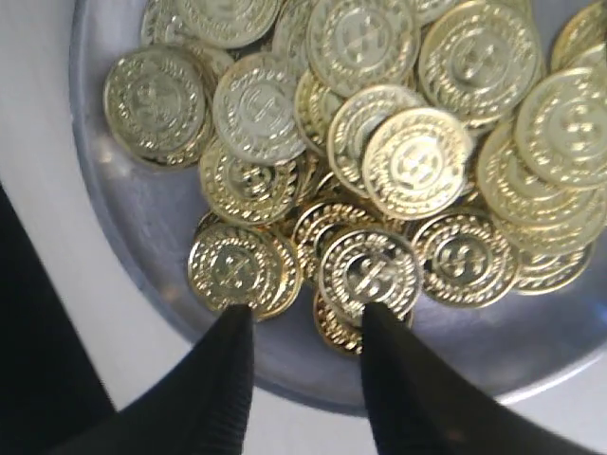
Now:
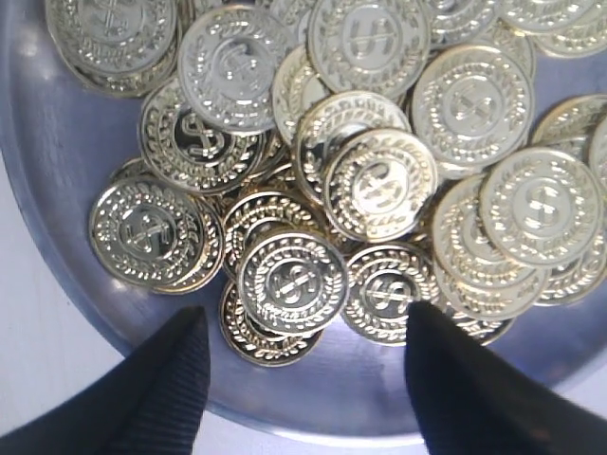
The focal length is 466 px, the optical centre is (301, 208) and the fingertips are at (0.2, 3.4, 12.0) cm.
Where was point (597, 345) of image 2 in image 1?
out of view
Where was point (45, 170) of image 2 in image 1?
[144, 246]
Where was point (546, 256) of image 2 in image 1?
[601, 173]
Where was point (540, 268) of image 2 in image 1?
[600, 187]
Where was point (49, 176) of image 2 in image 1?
[148, 250]
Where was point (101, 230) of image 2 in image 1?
[199, 280]
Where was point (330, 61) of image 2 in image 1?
[334, 72]
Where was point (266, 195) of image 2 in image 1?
[320, 206]
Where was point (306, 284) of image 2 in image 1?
[380, 273]
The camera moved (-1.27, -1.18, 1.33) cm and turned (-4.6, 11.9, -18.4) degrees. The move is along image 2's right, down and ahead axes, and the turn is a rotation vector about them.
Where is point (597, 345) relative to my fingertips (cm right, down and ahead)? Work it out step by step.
In image 1: out of view, so can't triangulate
Estimated depth ≈ 14.0 cm
Right of the camera = (x - centre x) * depth / focal length = (597 - 301) * 14.0 / 466 = 8.9 cm
Down from the camera = (y - centre y) * depth / focal length = (345 - 208) * 14.0 / 466 = 4.1 cm
Offset = (right, down, depth) - fingertips = (8.9, 4.1, 14.0) - (0.2, 3.4, 12.0) = (8.7, 0.7, 2.0) cm
Between the fingers? no
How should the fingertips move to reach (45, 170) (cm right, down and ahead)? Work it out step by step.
In image 1: (144, 246)
Lens distortion: small
With the camera's turn undone = (144, 246) rotated by (4.6, -11.9, 18.4) degrees = (29, 138)
Disparity in y = 138 - 170 = -32 px
Pixels from centre = 138 - 208 = -70 px
Depth = (focal length * move down - pixels from centre * move ahead) / disparity = (466 * (-1.18) - (-70) * 1.33) / (-32) = (-549.88 - (-93.1)) / (-32) = -456.78 / (-32) = 14.3 cm
Right of the camera = (x - centre x) * depth / focal length = (45 - 301) * 14.3 / 466 = -7.9 cm
Down from the camera = (y - centre y) * depth / focal length = (170 - 208) * 14.3 / 466 = -1.2 cm
Offset = (right, down, depth) - fingertips = (-7.9, -1.2, 14.3) - (0.2, 3.4, 12.0) = (-8.1, -4.6, 2.3) cm
Between the fingers? no
